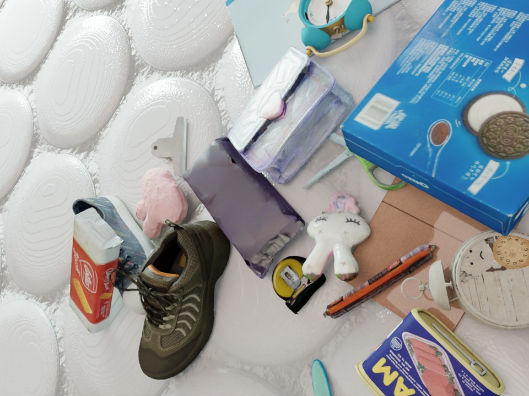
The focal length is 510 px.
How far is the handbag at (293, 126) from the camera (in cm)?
68.4
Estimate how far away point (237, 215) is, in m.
0.672
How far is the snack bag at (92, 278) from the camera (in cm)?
76.0
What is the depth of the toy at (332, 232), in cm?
61.2
